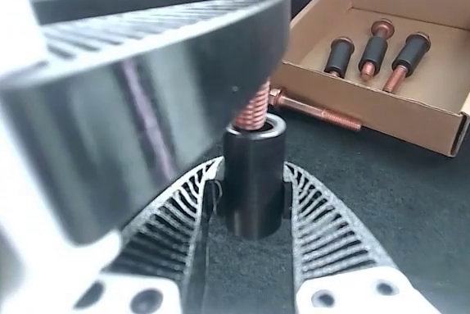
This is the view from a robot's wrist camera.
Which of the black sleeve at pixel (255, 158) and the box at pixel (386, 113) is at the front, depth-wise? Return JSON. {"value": "black sleeve"}
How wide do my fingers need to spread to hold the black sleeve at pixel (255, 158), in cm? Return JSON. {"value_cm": 1.8}
